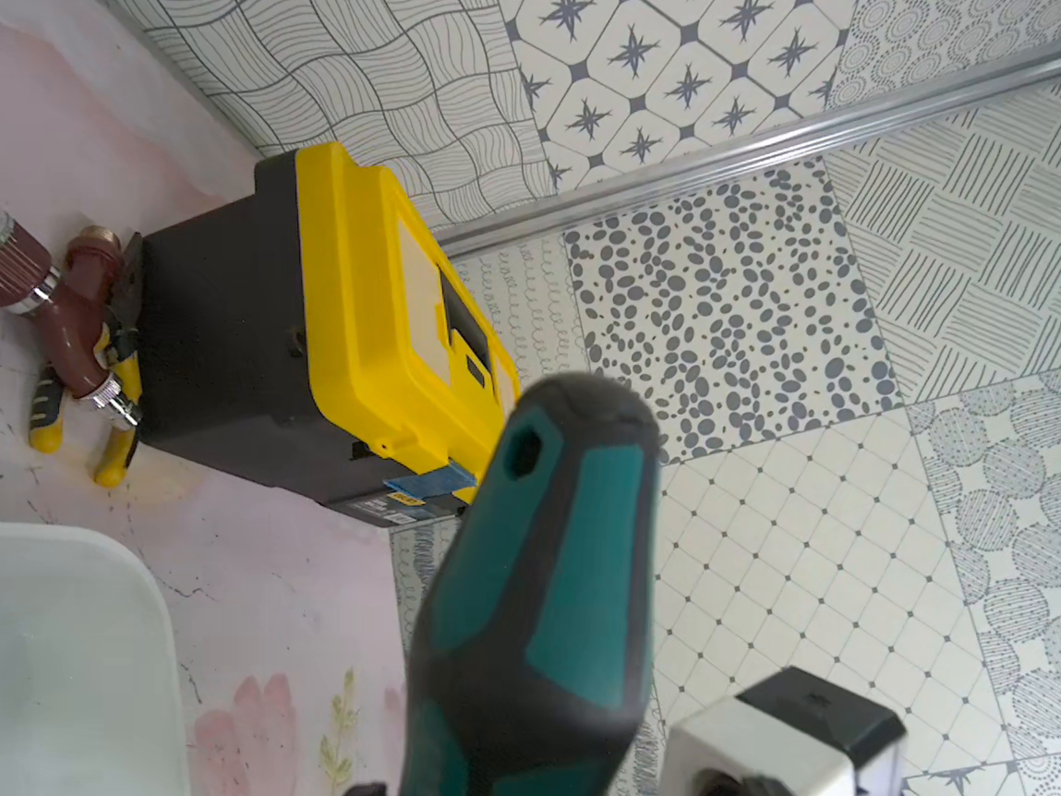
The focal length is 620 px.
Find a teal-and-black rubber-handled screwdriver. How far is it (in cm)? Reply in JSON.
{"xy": [530, 647], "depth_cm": 7.2}
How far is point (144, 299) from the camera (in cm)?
40.7
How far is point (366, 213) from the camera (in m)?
0.385
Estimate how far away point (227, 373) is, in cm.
37.3
